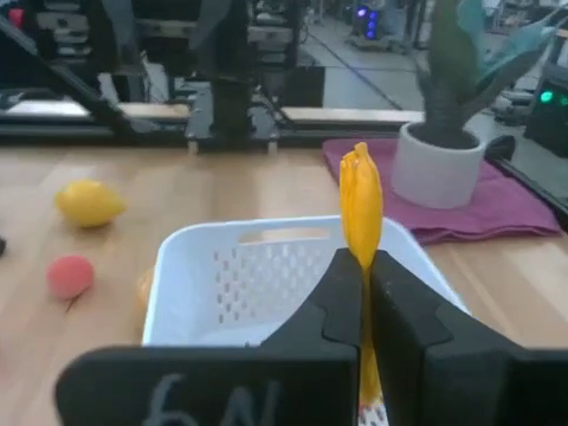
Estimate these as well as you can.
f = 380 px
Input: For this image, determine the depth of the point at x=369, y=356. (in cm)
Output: 8.8 cm.
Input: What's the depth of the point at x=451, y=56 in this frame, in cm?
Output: 35.9 cm.
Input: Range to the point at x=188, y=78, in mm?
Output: 312 mm.
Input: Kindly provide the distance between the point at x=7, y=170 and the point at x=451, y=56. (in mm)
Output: 510 mm.
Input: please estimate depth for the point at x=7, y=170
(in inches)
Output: 18.8 in.
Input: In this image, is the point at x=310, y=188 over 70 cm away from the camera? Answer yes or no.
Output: No.
